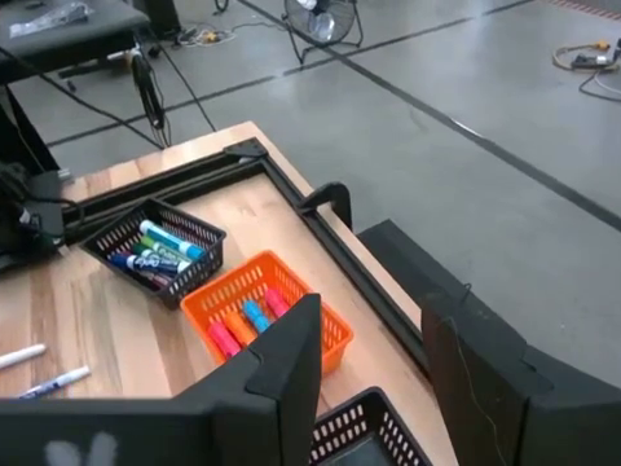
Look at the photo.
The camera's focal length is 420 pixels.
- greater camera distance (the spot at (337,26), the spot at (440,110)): the spot at (337,26)
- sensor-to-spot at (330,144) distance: 2.3 m
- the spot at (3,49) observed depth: 0.8 m
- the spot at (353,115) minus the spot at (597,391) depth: 2.5 m
